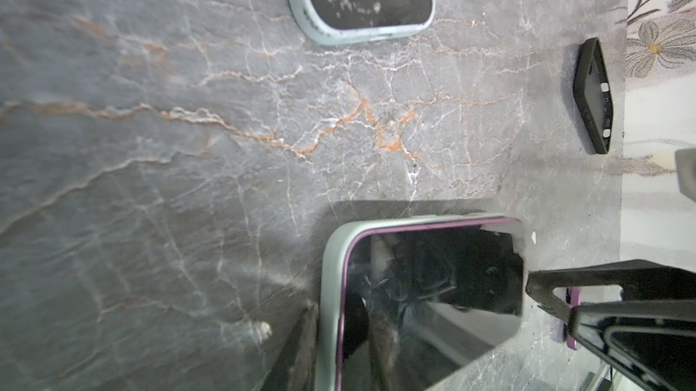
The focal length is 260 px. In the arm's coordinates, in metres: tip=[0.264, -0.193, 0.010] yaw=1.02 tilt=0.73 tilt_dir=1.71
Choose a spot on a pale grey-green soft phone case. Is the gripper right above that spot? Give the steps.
Pale grey-green soft phone case: at (327, 264)
Going straight down, the gripper lands at: (335, 321)
Error right in the image ≈ 0.000 m
Error up in the image ≈ 0.017 m
Image right, in the arm's axes = (cos(yaw), sin(yaw)) = (cos(1.02), sin(1.02)) = (0.523, 0.852)
Image up, in the arm's axes = (-sin(yaw), cos(yaw)) = (-0.852, 0.523)
Move = error right × image right + error up × image up = 0.000 × (0.523, 0.852) + 0.017 × (-0.852, 0.523) = (-0.014, 0.009) m
Target = tip + move = (0.264, -0.193) + (-0.014, 0.009) = (0.250, -0.184) m
Distance to move = √((-0.014)² + 0.009²) = 0.017 m
Lined up (within 0.02 m)? 0.017 < 0.02, so yes
